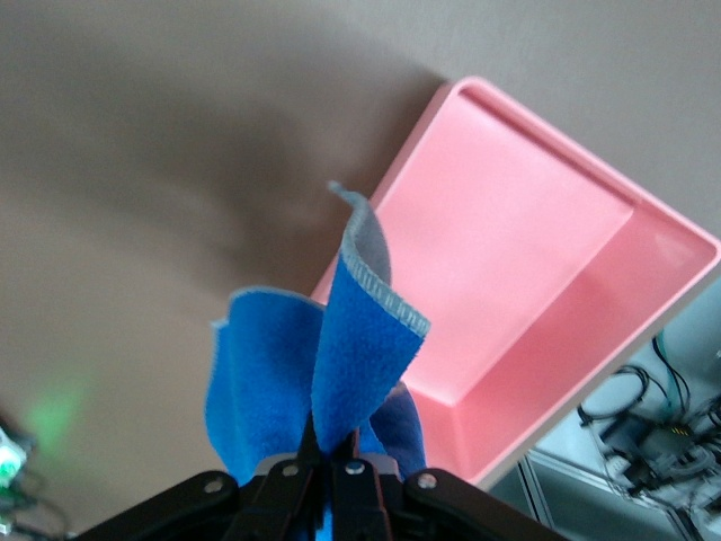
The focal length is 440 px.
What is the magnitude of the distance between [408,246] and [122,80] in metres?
0.290

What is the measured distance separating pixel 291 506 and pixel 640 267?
15.26 inches

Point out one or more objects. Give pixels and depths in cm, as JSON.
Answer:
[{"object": "fuzzy blue cloth", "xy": [338, 372], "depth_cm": 14.4}]

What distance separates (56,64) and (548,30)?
402 millimetres

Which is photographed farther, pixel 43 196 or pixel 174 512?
pixel 43 196

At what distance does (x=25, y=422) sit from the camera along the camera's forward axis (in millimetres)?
569

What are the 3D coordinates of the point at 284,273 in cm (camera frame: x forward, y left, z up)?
(45.1, 8.1, -0.1)

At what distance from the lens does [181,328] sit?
48.9cm

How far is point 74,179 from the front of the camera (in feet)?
1.337

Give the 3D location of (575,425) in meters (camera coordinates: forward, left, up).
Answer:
(1.451, -0.711, -0.514)

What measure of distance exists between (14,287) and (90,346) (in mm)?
99

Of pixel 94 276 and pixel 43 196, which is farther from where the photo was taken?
pixel 94 276

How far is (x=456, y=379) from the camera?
50.9cm

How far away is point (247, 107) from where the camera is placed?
0.373 meters

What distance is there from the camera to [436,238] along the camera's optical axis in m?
0.425

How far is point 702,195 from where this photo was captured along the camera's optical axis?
0.402m

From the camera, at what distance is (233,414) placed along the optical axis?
0.561 ft

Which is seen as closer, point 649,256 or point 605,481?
point 649,256
